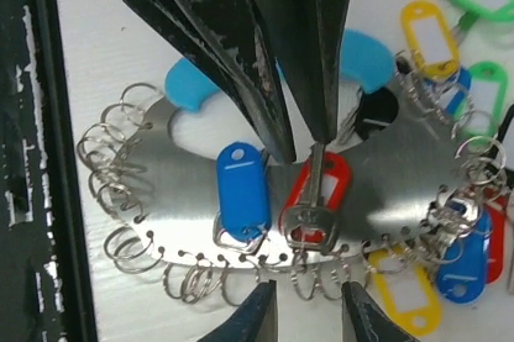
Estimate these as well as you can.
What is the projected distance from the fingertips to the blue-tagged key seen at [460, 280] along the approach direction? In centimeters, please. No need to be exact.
Roughly 4 cm ahead of the tips.

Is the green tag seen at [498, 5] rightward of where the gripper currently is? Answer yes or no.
yes

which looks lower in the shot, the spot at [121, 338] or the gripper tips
The spot at [121, 338] is lower in the shot.

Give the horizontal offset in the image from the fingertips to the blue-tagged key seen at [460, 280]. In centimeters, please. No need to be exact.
Just about 7 cm right.

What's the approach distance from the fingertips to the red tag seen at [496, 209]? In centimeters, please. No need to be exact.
The red tag seen at [496, 209]: 7 cm.

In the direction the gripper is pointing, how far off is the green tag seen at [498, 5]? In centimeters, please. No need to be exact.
Looks like 17 cm.

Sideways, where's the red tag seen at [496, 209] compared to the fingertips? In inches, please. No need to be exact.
Best guess: 3 in right.

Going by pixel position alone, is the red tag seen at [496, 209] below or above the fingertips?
The red tag seen at [496, 209] appears above the fingertips in the camera image.

